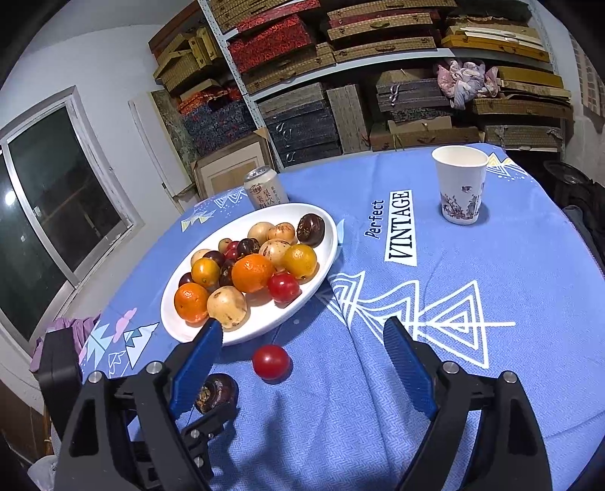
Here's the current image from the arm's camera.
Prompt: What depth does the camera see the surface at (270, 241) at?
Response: 27.4 cm

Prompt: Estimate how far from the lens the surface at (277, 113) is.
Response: 116.3 cm

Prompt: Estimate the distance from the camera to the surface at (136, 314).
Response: 34.9 cm

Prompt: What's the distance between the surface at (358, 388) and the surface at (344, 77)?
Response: 136.9 cm

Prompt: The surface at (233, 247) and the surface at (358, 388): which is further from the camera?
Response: The surface at (233, 247)

